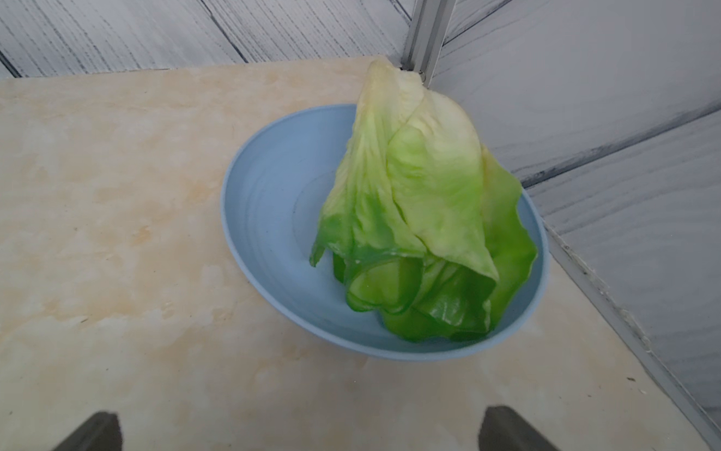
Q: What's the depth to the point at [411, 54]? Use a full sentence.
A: From where the picture was taken, the point at [411, 54] is about 41.9 centimeters away.
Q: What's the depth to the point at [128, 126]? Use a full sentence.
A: From where the picture was taken, the point at [128, 126] is about 26.7 centimeters away.
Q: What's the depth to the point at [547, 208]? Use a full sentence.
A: From where the picture was taken, the point at [547, 208] is about 35.0 centimeters away.
